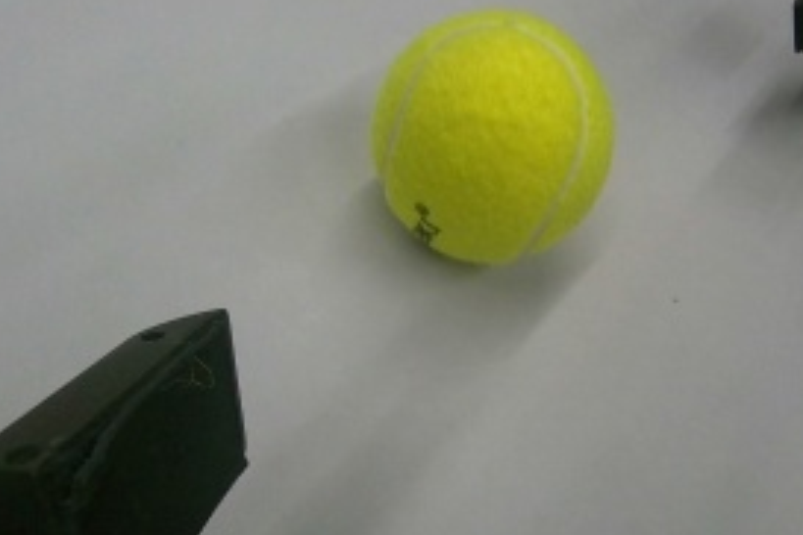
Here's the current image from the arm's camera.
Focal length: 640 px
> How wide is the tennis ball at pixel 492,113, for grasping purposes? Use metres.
0.062 m
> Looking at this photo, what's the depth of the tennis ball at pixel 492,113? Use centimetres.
14.4 cm, roughly.
